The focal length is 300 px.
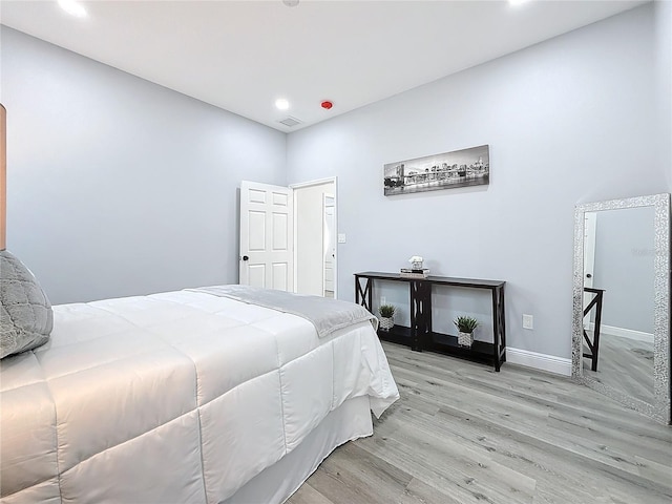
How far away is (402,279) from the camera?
3145mm

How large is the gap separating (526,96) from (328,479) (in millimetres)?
3294

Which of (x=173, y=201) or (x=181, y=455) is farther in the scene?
(x=173, y=201)

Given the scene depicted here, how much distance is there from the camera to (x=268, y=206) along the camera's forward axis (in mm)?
4273

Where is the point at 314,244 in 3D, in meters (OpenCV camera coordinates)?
(-0.39, -0.14, 5.42)

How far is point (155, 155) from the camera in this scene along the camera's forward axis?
326 centimetres

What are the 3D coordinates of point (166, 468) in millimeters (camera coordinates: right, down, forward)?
(-476, 609, 846)

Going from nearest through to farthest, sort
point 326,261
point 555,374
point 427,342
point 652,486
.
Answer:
point 652,486 → point 555,374 → point 427,342 → point 326,261

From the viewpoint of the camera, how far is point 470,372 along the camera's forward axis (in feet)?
8.48

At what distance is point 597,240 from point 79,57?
4723mm

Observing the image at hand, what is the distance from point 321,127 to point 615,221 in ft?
11.2

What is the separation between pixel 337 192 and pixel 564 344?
2916 mm

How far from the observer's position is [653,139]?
218cm

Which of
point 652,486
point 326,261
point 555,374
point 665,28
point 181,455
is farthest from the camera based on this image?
point 326,261

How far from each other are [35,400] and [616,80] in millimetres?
3690

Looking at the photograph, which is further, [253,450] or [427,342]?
[427,342]

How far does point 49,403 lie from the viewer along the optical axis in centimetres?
70

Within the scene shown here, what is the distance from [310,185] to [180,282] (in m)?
2.18

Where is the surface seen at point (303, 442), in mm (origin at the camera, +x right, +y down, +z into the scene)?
(-146, 872, 1379)

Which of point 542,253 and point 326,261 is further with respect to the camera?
point 326,261

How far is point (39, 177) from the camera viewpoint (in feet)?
8.38

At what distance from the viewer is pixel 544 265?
2635mm

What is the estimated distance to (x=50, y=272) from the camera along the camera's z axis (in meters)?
2.62
